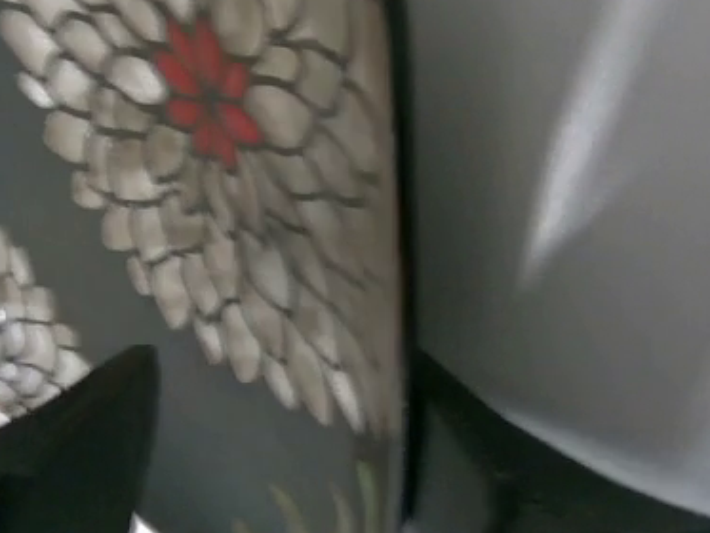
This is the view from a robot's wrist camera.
Of the pair point x=503, y=480 and point x=490, y=157, the one farther out is point x=490, y=157.
The direct distance between point x=503, y=480 and point x=490, y=157 works out to 5.0 centimetres.
From the lens, point x=0, y=80 is about 17.5 centimetres away.
The depth of point x=143, y=96 is 14.4 centimetres.
Point x=516, y=229 appears at a camera distance of 11.7 centimetres.
